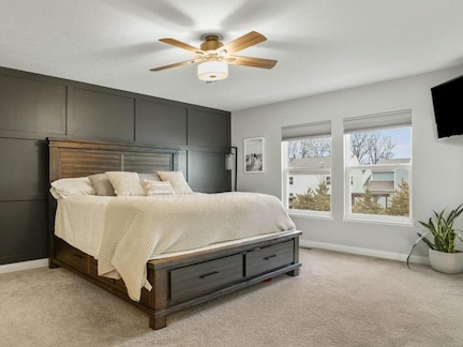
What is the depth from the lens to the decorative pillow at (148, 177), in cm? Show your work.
Opposite edges: (138, 174), (160, 180)
Real size across the line of sight ~ 31.7 cm
Size in the image = sqrt((160 - 138)**2 + (180 - 174)**2) = 23 px
Focal length ~ 330 px
Distance = focal length * real size / size in the image = 330 * 31.7 / 23 = 454.8 cm
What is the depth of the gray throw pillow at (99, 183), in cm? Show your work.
Opposite edges: (87, 176), (115, 195)
Real size across the line of sight ~ 40.7 cm
Size in the image = sqrt((115 - 87)**2 + (195 - 176)**2) = 34 px
Distance = focal length * real size / size in the image = 330 * 40.7 / 34 = 395.0 cm
